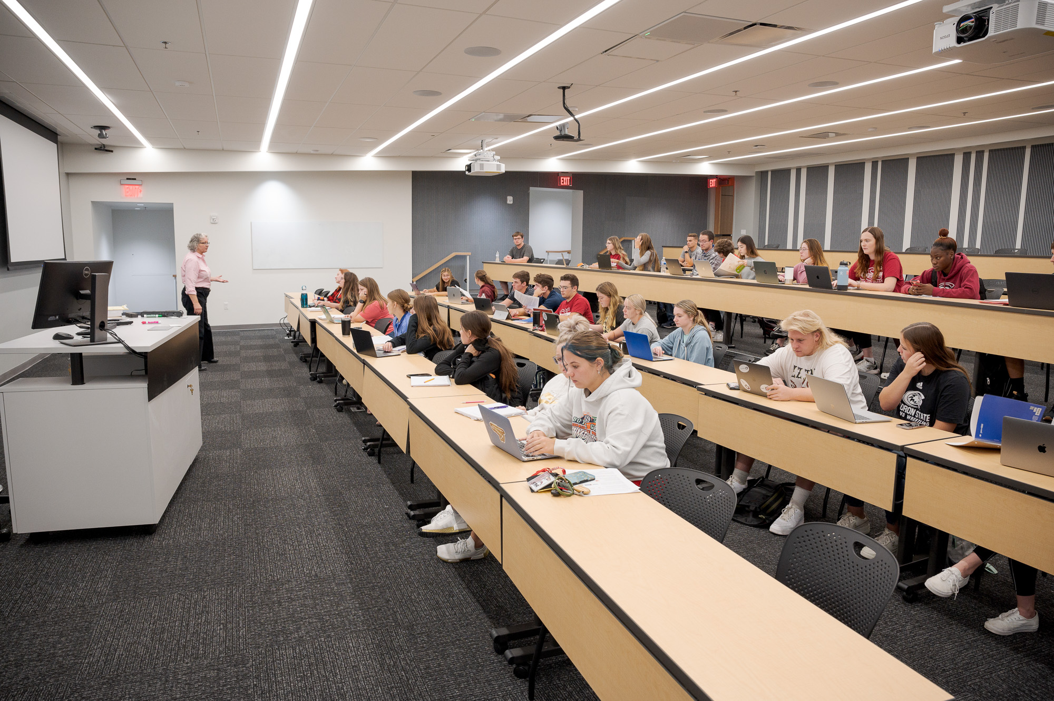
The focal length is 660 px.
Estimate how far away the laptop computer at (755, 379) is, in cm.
389.3
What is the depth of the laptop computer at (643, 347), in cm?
507.4
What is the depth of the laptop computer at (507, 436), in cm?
277.5
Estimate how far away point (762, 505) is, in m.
3.941
